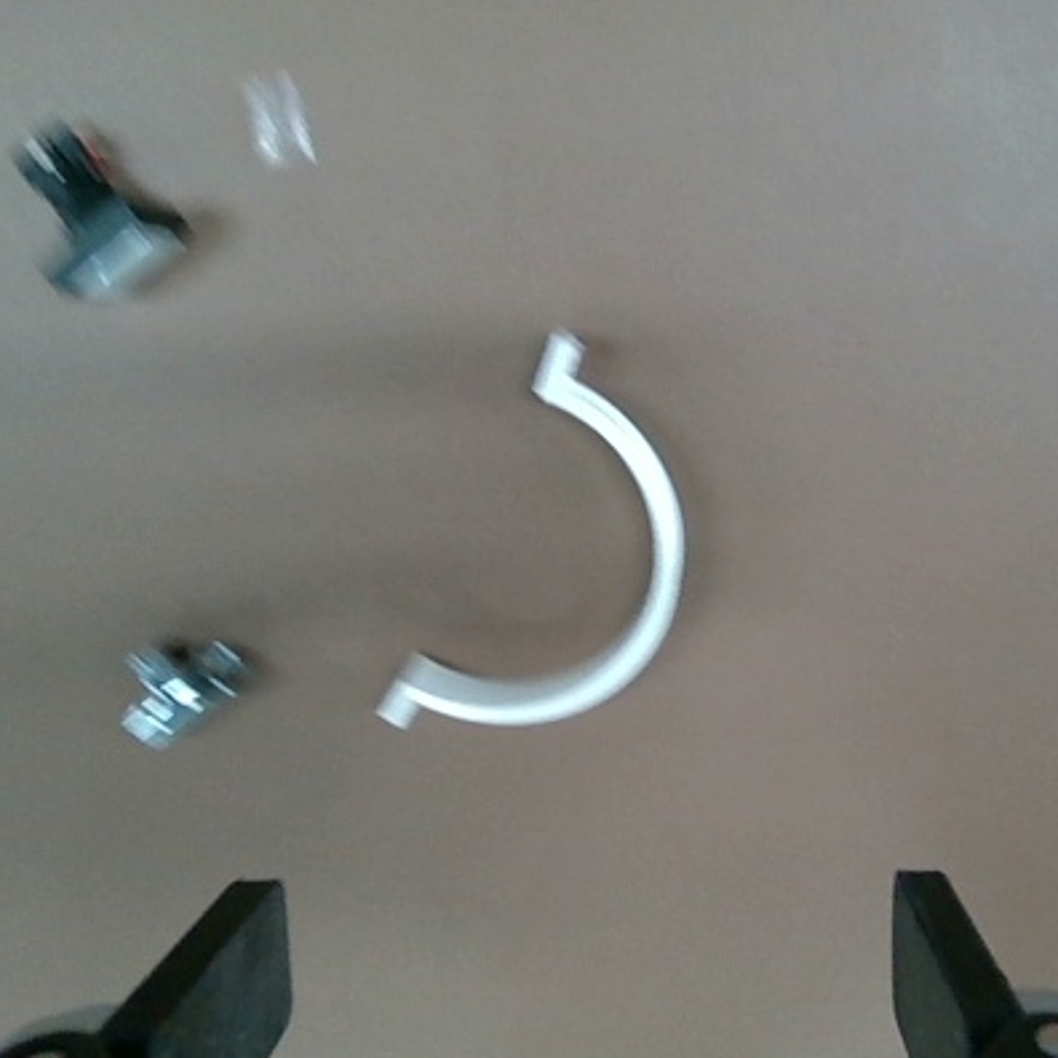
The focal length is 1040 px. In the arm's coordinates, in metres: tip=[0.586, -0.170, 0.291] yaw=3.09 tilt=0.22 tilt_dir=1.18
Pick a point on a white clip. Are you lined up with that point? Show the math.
White clip: pixel (666, 554)
Where the gripper would land: (684, 453)
Error right in the picture ~ -0.007 m
Error up in the picture ~ -0.040 m
Picture right, in the arm's axes = (cos(yaw), sin(yaw)) = (cos(3.09), sin(3.09)) = (-0.999, 0.052)
Picture up, in the arm's axes = (-sin(yaw), cos(yaw)) = (-0.052, -0.999)
Move = error right * picture right + error up * picture up = -0.007 * (-0.999, 0.052) + (-0.040) * (-0.052, -0.999) = (0.009, 0.040) m
Target = tip + move = (0.586, -0.170) + (0.009, 0.040) = (0.595, -0.130) m
Length of the move = sqrt(0.009**2 + 0.040**2) = 0.041 m
Lined up (within 0.02 m)? 0.041 >= 0.02, so no
